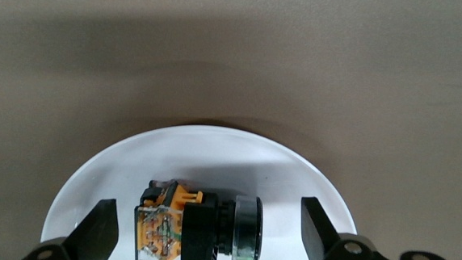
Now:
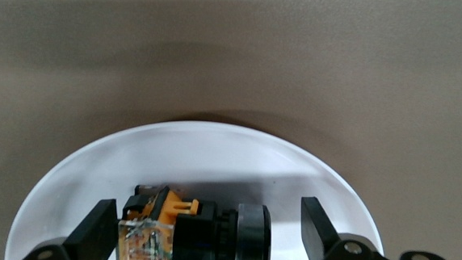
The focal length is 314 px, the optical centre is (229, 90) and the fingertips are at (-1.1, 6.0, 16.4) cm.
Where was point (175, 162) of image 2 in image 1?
[183, 160]
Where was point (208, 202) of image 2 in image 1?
[211, 194]
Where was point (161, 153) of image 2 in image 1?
[172, 153]
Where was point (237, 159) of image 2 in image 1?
[235, 157]
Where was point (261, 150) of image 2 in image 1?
[255, 150]
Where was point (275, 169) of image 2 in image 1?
[267, 167]
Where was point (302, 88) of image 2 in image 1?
[288, 98]
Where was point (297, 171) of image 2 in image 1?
[285, 168]
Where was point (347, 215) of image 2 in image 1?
[328, 207]
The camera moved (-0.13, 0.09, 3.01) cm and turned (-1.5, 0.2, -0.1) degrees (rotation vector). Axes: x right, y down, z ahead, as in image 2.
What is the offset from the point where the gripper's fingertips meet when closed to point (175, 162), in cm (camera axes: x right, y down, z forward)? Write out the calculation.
In image 1: (183, 160)
Lens distortion: small
Corrected for the turn = (183, 160) rotated by (1.5, -0.2, 0.1) degrees = (182, 151)
Disparity in y = 151 − 162 = -11 px
Pixels from centre = 151 − 90 = 61 px
Depth = (focal length × move down − pixels from centre × move ahead) / disparity = (314 × 0.09 − 61 × 3.01) / (-11) = (28.26 − 183.61) / (-11) = -155.35 / (-11) = 14.1 cm
Right of the camera = (x − centre x) × depth / focal length = (175 − 229) × 14.1 / 314 = -2.4 cm
Down from the camera = (y − centre y) × depth / focal length = (162 − 90) × 14.1 / 314 = 3.2 cm
Offset = (right, down, depth) − fingertips = (-2.4, 3.2, 14.1) − (-1.1, 6.0, 16.4) = (-1.3, -2.8, -2.3) cm
Is that point where the fingertips would close? no
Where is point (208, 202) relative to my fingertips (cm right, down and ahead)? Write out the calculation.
In image 1: (211, 194)
Lens distortion: small
Corrected for the turn = (211, 194) rotated by (1.5, -0.2, 0.1) degrees = (210, 185)
Disparity in y = 185 − 202 = -17 px
Pixels from centre = 185 − 90 = 95 px
Depth = (focal length × move down − pixels from centre × move ahead) / disparity = (314 × 0.09 − 95 × 3.01) / (-17) = (28.26 − 285.95) / (-17) = -257.69 / (-17) = 15.2 cm
Right of the camera = (x − centre x) × depth / focal length = (208 − 229) × 15.2 / 314 = -1.0 cm
Down from the camera = (y − centre y) × depth / focal length = (202 − 90) × 15.2 / 314 = 5.4 cm
Offset = (right, down, depth) − fingertips = (-1.0, 5.4, 15.2) − (-1.1, 6.0, 16.4) = (0.1, -0.6, -1.2) cm
Is that point where the fingertips would close? yes
